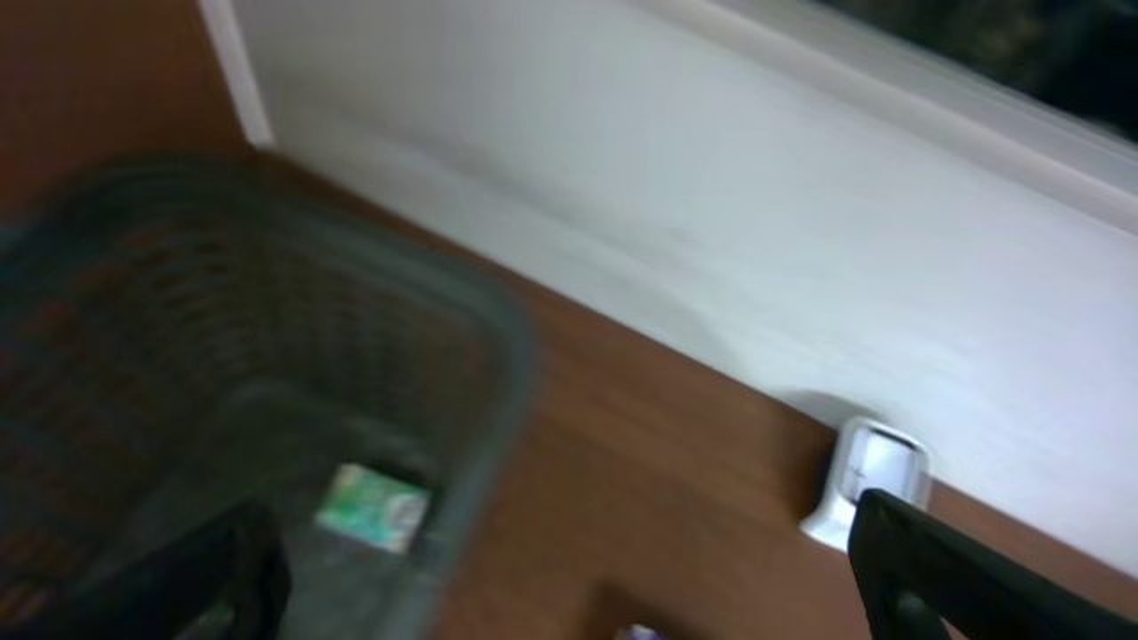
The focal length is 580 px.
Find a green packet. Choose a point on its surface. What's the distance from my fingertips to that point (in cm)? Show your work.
Where the fingertips would meet: pixel (566, 526), depth ≈ 9.5 cm
Green packet: pixel (374, 509), depth ≈ 48.2 cm
Ahead = object depth - fingertip depth = 48.2 - 9.5 = 38.7 cm
Right of the fingertips ≈ -16.5 cm
Down from the fingertips ≈ 12.3 cm
Total distance = √(ahead² + right² + down²) = √(38.7² + (-16.5)² + 12.3²) = 43.8 cm
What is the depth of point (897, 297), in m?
0.51
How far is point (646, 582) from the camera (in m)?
0.56
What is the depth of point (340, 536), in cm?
48.7
